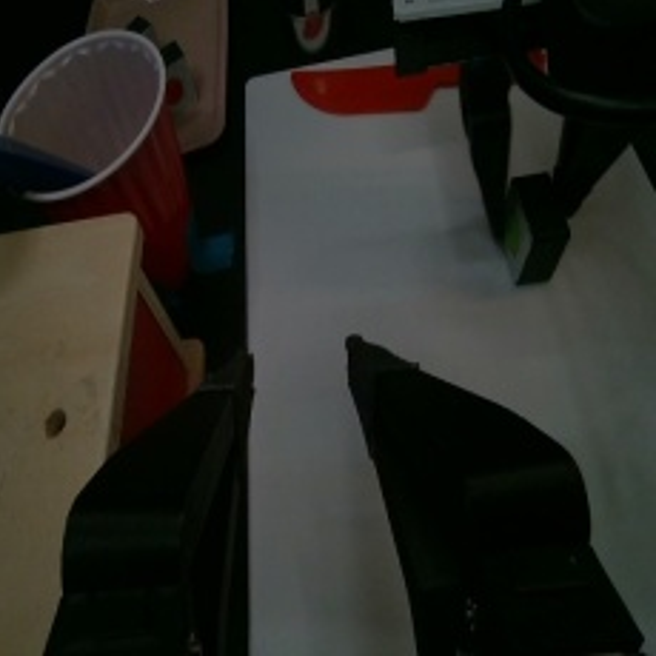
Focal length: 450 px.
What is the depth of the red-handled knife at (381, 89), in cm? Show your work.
Real size: about 12.0 cm
Edge pixels: (298, 92), (449, 87)
Size in pixels = sqrt((449 - 298)^2 + (92 - 87)^2) = 151 px
Distance = focal length * real size / size in pixels = 450 * 12.0 / 151 = 35.8 cm
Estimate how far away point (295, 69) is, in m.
0.382
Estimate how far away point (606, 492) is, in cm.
22.8
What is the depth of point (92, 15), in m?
0.451
